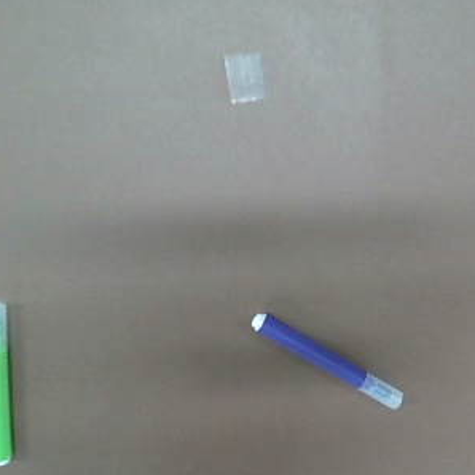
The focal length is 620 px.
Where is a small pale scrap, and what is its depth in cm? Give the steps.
Pixel: (244, 74)
Edges: (242, 53), (247, 100)
Size in the image = √((247 − 242)² + (100 − 53)²) = 47 px
Actual size ≈ 3.0 cm
Depth = focal length × actual size / size in the image = 620 × 3.0 / 47 = 39.6 cm
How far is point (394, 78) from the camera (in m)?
0.42
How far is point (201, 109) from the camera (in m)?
0.42
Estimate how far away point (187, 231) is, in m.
0.44
